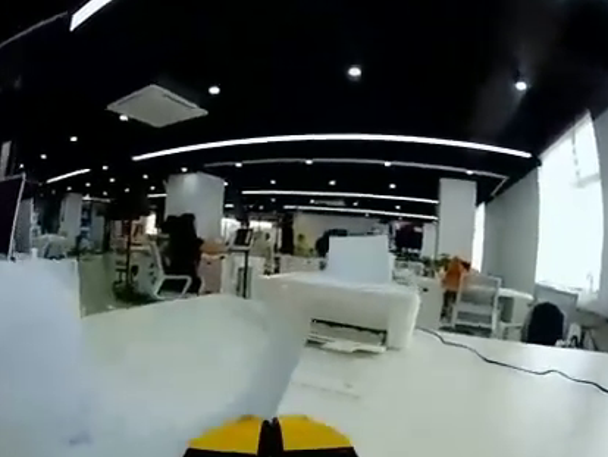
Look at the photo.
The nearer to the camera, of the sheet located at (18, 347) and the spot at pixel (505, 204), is the sheet located at (18, 347).
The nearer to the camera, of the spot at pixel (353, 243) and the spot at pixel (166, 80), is the spot at pixel (353, 243).
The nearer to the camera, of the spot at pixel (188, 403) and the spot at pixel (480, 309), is the spot at pixel (188, 403).
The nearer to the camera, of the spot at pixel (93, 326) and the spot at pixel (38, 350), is the spot at pixel (38, 350).
